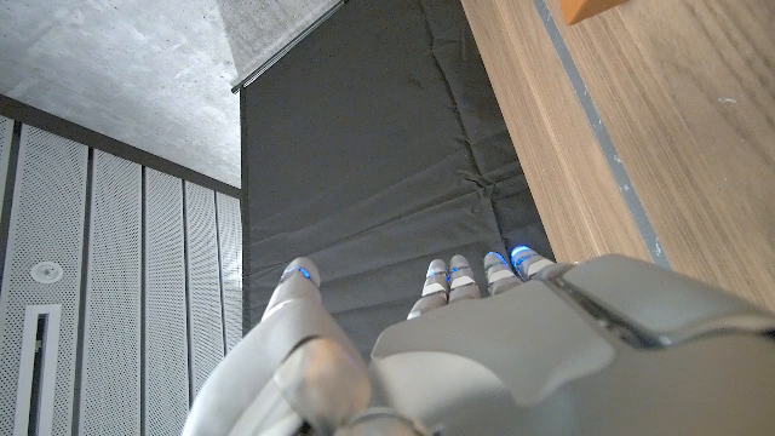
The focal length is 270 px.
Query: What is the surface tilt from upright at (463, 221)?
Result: Roughly 9°
